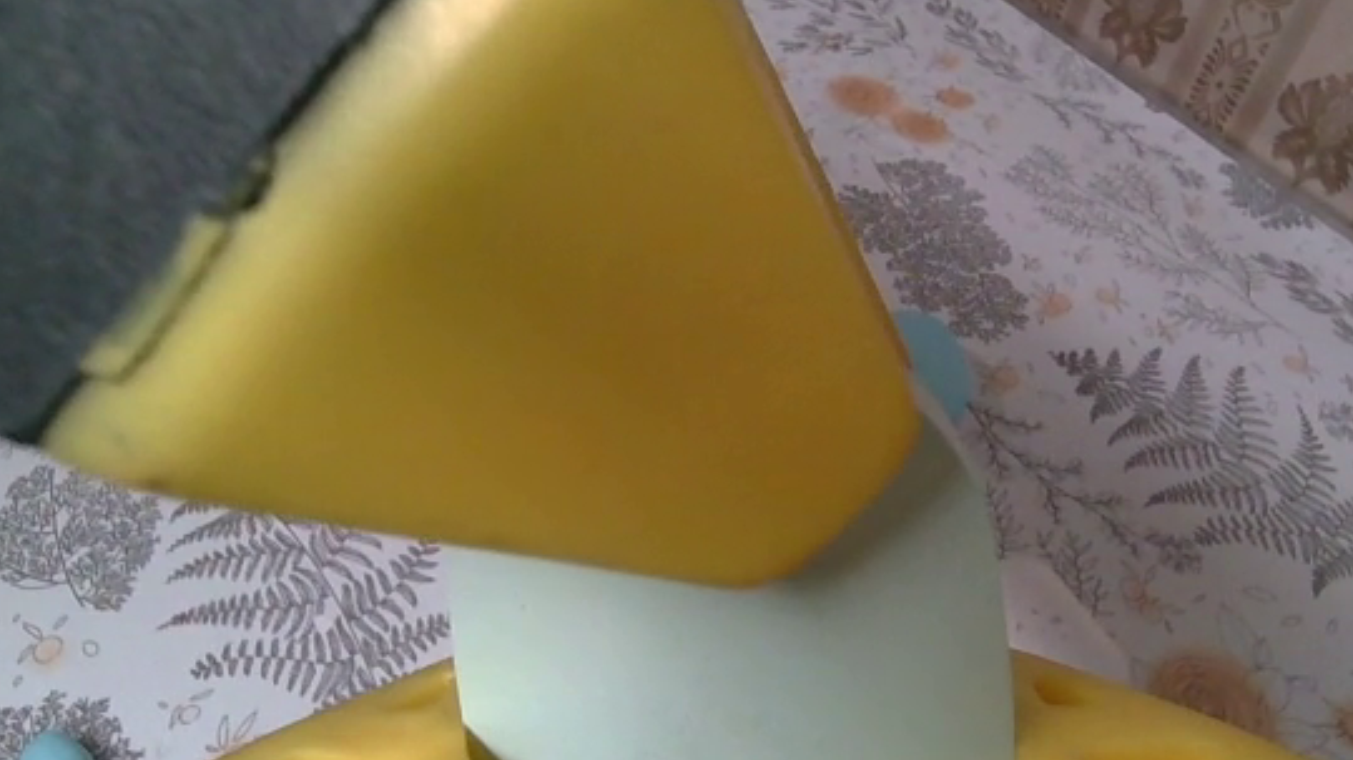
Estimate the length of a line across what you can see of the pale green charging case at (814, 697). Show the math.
Real span: about 3.9 cm
Endpoints: (478, 735), (1009, 676)
Span in the image = sqrt((1009 - 478)^2 + (735 - 676)^2) = 534 px
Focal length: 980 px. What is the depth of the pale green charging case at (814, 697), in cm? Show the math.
Depth = focal length * real span / span in the image = 980 * 3.9 / 534 = 7.2 cm
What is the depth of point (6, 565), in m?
0.345
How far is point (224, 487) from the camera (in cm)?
4.3
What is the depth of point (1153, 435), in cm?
41.8
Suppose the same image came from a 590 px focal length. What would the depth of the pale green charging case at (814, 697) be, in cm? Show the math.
Depth = focal length * real span / span in the image = 590 * 3.9 / 534 = 4.3 cm
